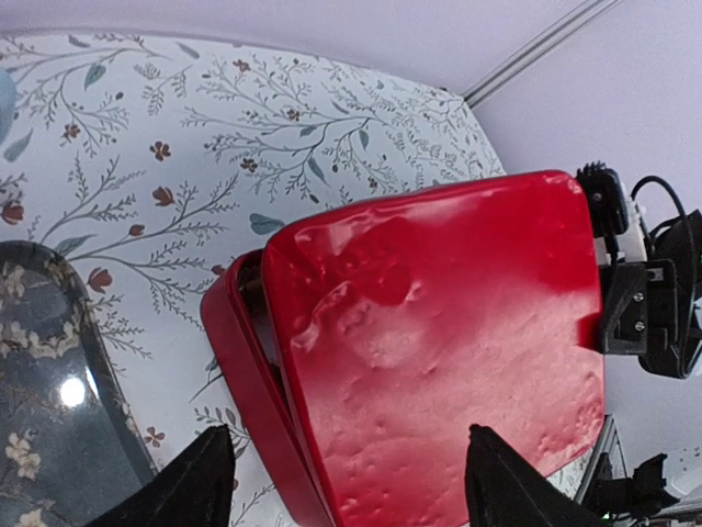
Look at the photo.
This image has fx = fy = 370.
The distance between the lens and pixel column 530, row 506 is 0.054 m.
In the comparison between pixel column 517, row 137 and pixel column 176, row 200, the closer to the camera is pixel column 176, row 200.
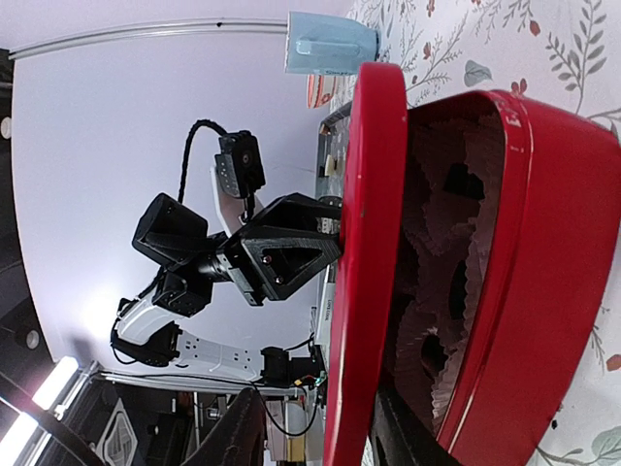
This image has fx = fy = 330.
The distance between the lens and pixel column 412, row 334 is 0.212 m.
In the comparison between pixel column 81, row 174 and pixel column 556, row 222, the closer to the camera is pixel column 556, row 222.
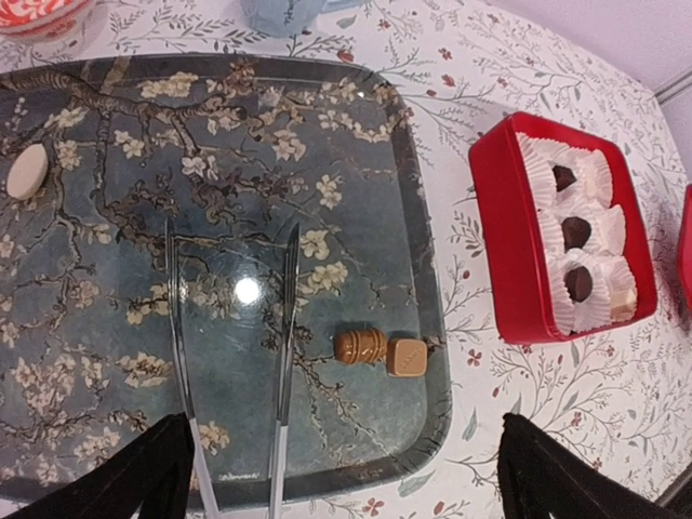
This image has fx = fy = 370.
The distance between the lens and pixel column 527, row 416 is 0.263 m.
In the comparison between pixel column 227, row 148 and pixel column 586, row 327, the closer to the camera is pixel column 227, row 148.
